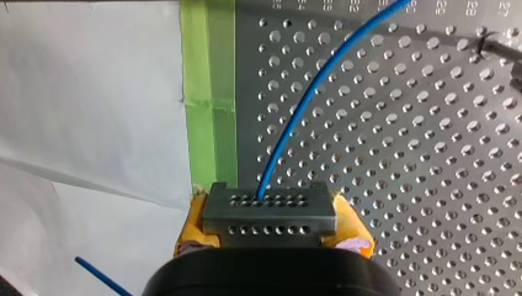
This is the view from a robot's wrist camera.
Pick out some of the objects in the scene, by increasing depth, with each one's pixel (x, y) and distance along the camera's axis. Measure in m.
- green tape: [208, 27]; 0.313 m
- white paper sheet: [91, 94]; 0.373 m
- white paper sheet: [44, 225]; 0.479 m

